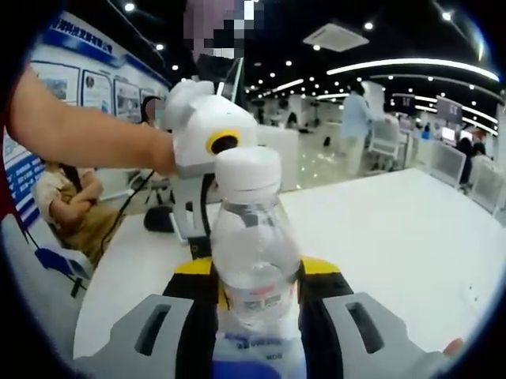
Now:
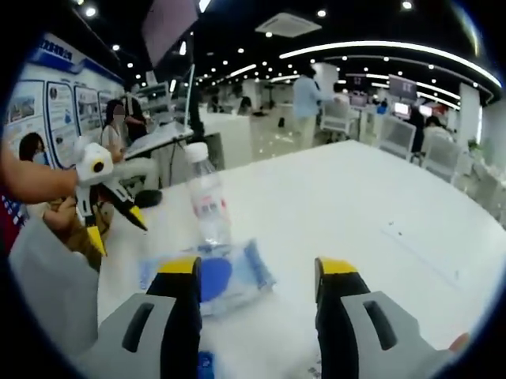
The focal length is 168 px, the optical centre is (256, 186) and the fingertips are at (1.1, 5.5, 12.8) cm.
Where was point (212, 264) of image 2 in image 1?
[245, 372]
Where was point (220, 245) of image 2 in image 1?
[264, 338]
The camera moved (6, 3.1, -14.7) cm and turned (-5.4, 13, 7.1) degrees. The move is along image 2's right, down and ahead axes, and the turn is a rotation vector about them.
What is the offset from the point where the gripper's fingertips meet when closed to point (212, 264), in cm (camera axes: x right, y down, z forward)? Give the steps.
In image 1: (245, 372)
Lens distortion: too large to triangulate
Depth by eye: about 23.3 cm
Right of the camera: about -6.9 cm
Down from the camera: about 12.2 cm
Offset = (right, down, depth) - fingertips = (-6.9, 12.2, 23.3) - (1.1, 5.5, 12.8) = (-8.0, 6.7, 10.5) cm
Between the fingers? no
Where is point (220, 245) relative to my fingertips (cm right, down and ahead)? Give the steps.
In image 1: (264, 338)
Lens distortion: too large to triangulate
Depth by eye: about 27.5 cm
Right of the camera: about -6.3 cm
Down from the camera: about 10.3 cm
Offset = (right, down, depth) - fingertips = (-6.3, 10.3, 27.5) - (1.1, 5.5, 12.8) = (-7.4, 4.8, 14.7) cm
Between the fingers? no
